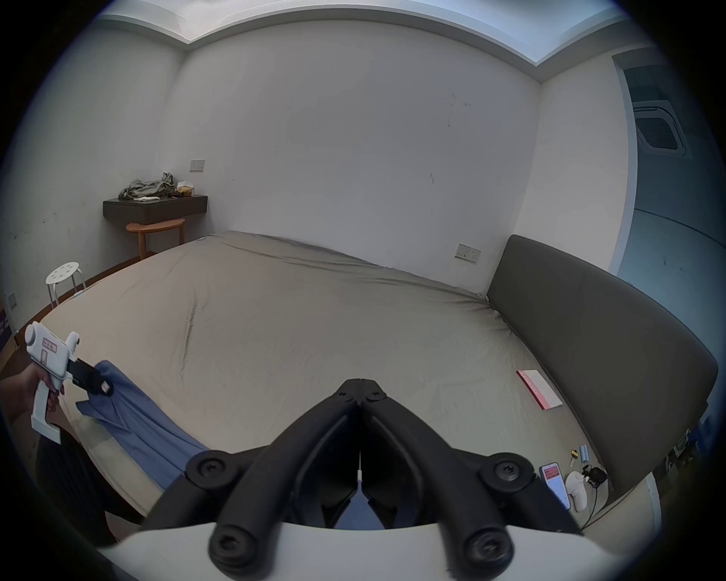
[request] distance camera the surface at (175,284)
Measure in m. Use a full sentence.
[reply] In this image, the depth of the surface at (175,284) is roughly 0.630 m.
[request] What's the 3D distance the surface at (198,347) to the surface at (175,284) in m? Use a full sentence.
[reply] Measured in 3D, the distance from the surface at (198,347) to the surface at (175,284) is 0.399 m.
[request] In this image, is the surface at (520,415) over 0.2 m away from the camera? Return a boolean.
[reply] True
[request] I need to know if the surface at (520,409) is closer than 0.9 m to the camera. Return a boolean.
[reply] True
